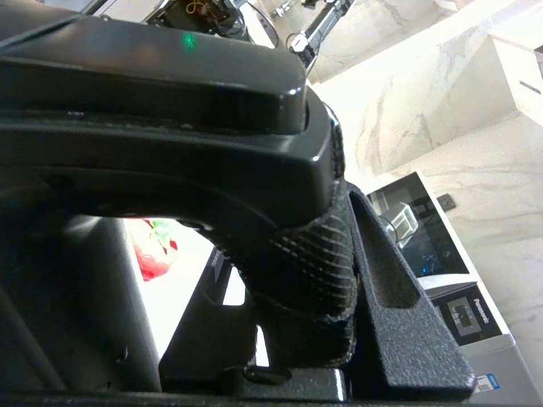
Measure how far the point at x=436, y=212 and the point at x=474, y=217 are from each other.
a) 911mm
b) 451mm
b
Determine whether the point at x=440, y=238 is positioned farther from the camera than the point at x=474, y=217.
a) No
b) Yes
a
What's the distance to the point at x=527, y=108 from the camera position?
a) 1279mm
b) 774mm
c) 2113mm
a
Give the depth of the point at x=374, y=64 relative to the camera.
a) 1554mm
b) 733mm
a
Find the depth of the point at x=169, y=282.
a) 339mm
b) 654mm
a
Distance from the point at x=169, y=282 to the point at x=527, y=108?
a) 703mm
b) 346mm
c) 1428mm
c
